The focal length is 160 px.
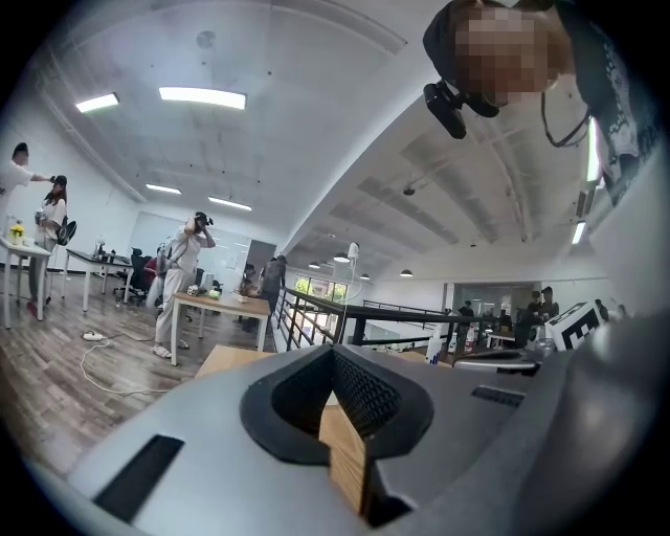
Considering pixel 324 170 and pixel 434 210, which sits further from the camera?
pixel 434 210

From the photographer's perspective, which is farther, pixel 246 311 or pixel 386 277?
pixel 386 277

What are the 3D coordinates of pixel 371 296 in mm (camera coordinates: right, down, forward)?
(1612, 1248, 6594)

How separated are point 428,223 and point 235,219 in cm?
615.1

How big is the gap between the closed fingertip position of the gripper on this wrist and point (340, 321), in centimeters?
89.4

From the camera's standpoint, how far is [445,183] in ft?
8.826

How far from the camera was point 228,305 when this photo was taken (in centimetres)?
141.3

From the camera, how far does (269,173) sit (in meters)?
3.487

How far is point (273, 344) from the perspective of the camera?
2.460 m

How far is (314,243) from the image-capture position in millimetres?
6748

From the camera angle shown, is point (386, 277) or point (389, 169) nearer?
point (389, 169)

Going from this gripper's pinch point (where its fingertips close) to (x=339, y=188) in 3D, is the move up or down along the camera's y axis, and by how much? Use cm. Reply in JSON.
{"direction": "up", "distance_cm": 89.0}

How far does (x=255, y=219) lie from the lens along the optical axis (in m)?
4.889

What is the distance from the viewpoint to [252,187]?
4128 millimetres

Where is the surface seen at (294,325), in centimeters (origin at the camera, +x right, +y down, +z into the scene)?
(-52.6, 78.2, 204.9)

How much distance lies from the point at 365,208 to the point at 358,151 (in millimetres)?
3360

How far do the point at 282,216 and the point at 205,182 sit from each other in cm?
279.7

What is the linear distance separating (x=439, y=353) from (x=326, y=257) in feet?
21.193

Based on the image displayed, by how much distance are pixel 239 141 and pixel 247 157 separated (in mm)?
477

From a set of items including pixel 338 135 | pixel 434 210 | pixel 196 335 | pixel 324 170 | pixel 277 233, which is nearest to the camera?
pixel 196 335

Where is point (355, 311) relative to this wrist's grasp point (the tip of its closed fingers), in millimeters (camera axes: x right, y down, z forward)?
(133, 228, 876)

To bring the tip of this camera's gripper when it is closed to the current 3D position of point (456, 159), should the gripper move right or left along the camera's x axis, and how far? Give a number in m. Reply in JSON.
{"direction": "right", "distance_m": 2.177}

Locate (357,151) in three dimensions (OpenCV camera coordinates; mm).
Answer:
(210, -1014, 1186)

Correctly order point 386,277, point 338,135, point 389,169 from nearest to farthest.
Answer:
point 338,135 < point 389,169 < point 386,277

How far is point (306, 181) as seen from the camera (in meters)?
3.679

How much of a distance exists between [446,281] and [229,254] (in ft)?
24.437

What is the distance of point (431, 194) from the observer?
3.148 metres
